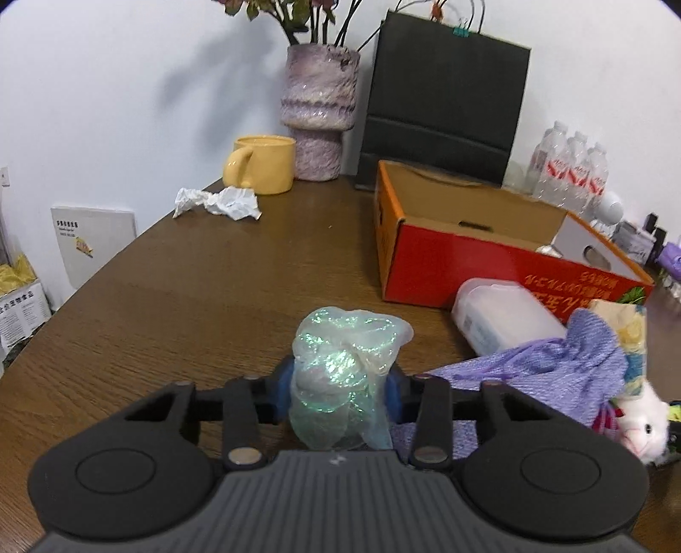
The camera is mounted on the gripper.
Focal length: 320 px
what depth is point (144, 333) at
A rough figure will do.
About 19 centimetres.
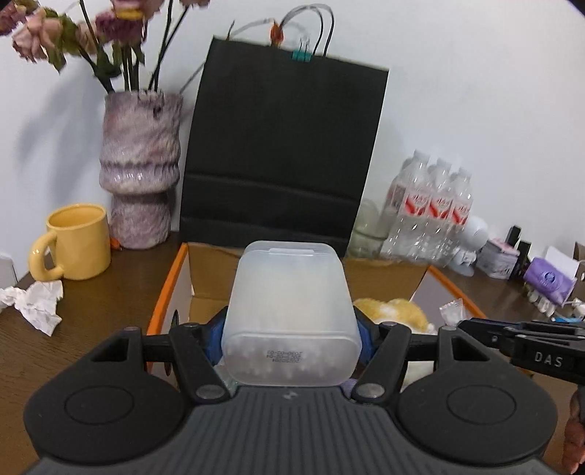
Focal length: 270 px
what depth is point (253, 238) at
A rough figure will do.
About 40 centimetres.
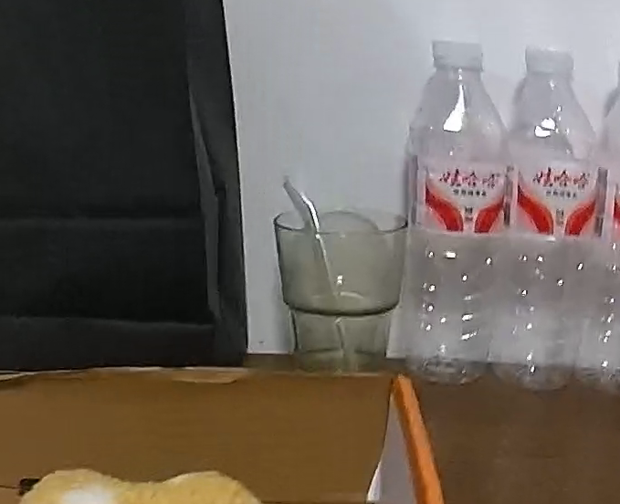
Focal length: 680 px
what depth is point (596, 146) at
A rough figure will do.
About 42 centimetres.
